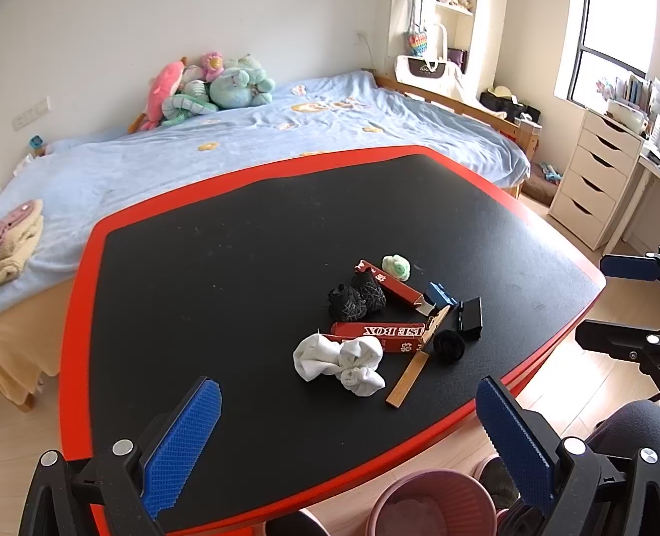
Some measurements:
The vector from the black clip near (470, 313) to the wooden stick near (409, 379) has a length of 4.1 inches.
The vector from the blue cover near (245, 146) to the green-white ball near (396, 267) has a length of 27.0 inches.
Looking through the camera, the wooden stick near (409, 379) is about 9.5 inches away.
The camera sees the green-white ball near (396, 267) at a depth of 12.8 inches.
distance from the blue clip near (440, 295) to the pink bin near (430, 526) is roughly 20.2 inches
